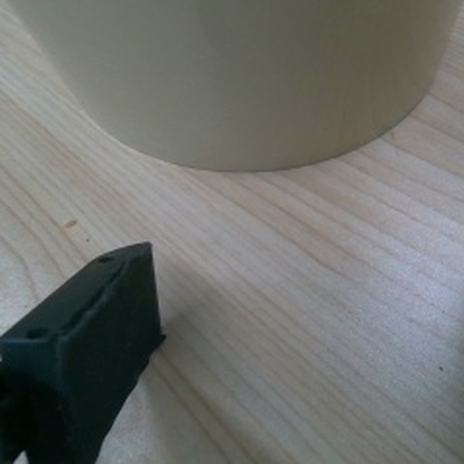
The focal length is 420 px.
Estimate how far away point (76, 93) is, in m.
0.121
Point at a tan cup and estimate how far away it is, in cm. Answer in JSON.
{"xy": [231, 84], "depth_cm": 9.3}
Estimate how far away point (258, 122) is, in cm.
10.4
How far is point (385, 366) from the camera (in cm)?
9.5
